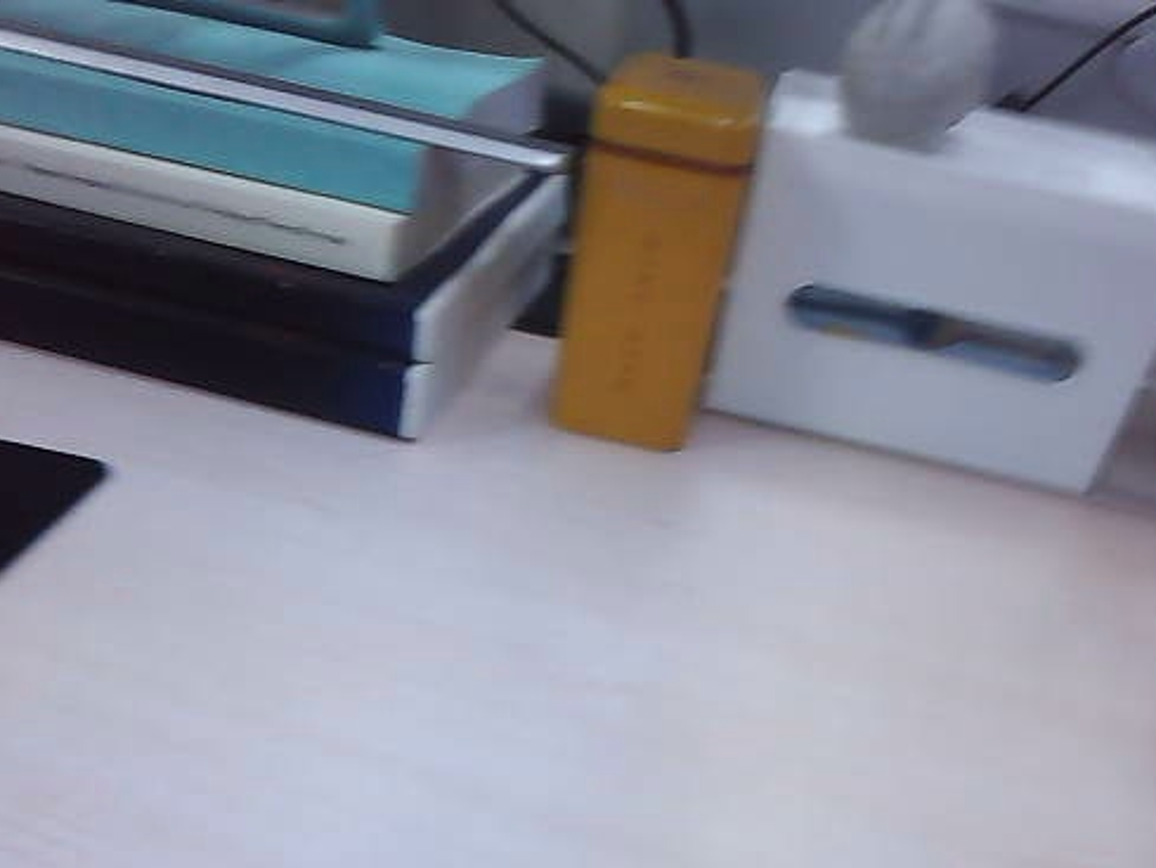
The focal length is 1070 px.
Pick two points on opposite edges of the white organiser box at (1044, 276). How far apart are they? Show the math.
True size ≈ 16.2 cm
Edges: (1000, 473), (1078, 130)
Size in pixels = sqrt((1078 - 1000)^2 + (473 - 130)^2) = 352 px
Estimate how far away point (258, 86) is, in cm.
42.6
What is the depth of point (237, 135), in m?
0.421
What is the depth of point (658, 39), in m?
0.571
